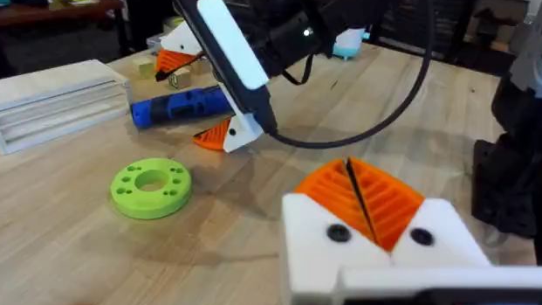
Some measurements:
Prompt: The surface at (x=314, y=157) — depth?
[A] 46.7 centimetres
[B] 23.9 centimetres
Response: A

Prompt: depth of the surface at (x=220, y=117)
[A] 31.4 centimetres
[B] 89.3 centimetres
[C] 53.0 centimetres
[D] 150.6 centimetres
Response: C

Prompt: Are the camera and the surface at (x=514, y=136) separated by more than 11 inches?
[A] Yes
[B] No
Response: A

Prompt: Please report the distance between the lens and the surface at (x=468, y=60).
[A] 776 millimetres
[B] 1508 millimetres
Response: B

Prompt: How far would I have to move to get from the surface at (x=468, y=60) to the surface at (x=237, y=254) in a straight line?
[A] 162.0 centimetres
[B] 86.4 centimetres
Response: A

